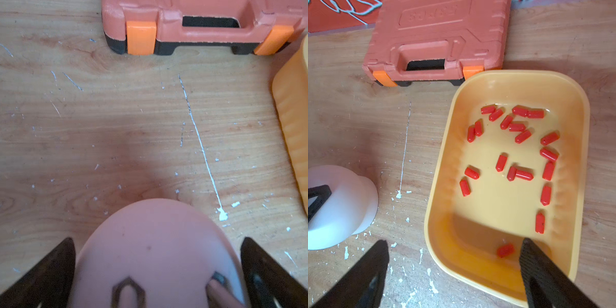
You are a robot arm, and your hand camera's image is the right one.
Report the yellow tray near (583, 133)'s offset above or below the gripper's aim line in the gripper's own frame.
Go 18 mm up.

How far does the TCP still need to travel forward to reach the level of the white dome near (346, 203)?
129 mm forward.

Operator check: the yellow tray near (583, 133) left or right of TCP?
Right, I think.

